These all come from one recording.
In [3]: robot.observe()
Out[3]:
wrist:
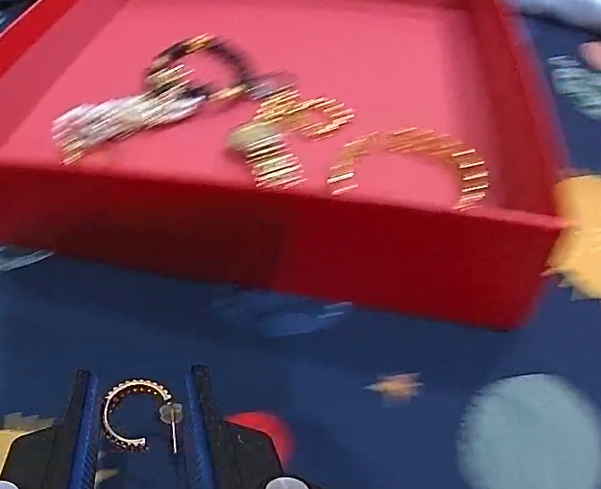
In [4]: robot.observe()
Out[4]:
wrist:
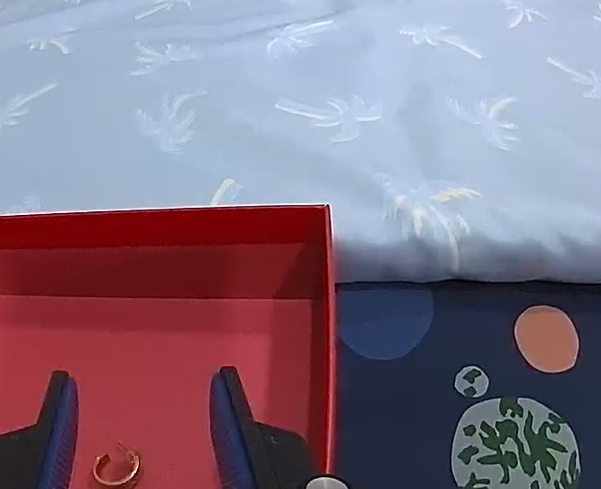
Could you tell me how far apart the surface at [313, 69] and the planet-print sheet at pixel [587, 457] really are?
22.7 centimeters
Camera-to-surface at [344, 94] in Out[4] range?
27.2 centimeters
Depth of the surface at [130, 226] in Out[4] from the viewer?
19.8 centimeters
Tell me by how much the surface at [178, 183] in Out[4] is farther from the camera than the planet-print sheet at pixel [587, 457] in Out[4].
5.8 centimeters
